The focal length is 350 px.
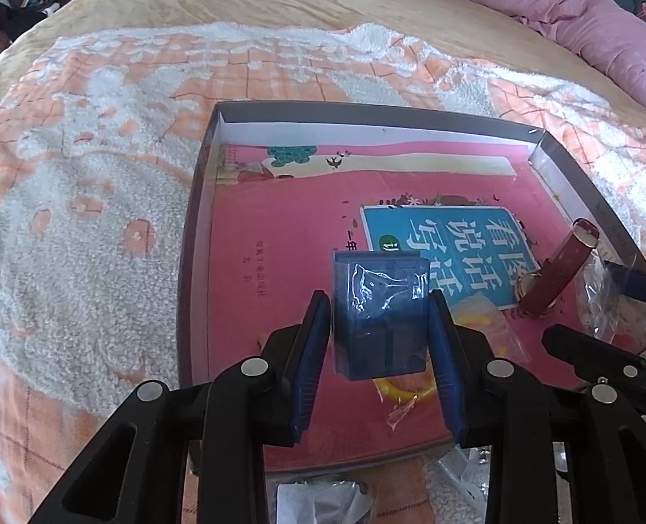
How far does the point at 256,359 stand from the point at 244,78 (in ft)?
1.059

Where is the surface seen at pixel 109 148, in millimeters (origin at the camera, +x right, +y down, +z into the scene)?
(-177, -83, 236)

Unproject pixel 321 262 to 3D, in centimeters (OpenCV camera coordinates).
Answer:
(-0.1, 0.0, 20.1)

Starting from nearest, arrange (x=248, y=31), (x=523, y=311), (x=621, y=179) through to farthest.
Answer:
1. (x=523, y=311)
2. (x=621, y=179)
3. (x=248, y=31)

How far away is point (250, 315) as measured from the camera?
0.178 m

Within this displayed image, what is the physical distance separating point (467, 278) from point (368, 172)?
0.346 ft

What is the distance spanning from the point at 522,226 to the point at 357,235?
13.4cm

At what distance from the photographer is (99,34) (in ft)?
1.254

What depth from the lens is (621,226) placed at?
0.207 m

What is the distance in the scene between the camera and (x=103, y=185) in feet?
0.702

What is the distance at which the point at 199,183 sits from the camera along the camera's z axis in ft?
0.607

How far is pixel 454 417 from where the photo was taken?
0.072m

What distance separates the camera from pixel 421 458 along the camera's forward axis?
0.468 feet

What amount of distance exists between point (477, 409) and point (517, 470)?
2.1cm

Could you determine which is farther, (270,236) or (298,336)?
(270,236)

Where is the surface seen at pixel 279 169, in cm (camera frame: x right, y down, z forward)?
(-3.2, -6.5, 24.4)

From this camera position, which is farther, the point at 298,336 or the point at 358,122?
the point at 358,122

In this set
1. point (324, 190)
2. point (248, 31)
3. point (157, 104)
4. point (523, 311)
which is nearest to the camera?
point (523, 311)

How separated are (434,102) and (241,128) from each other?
0.731 feet

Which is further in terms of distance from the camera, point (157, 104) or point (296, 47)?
point (296, 47)

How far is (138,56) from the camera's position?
13.46 inches

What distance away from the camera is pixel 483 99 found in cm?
33.0

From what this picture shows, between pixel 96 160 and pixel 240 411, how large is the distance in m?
0.249
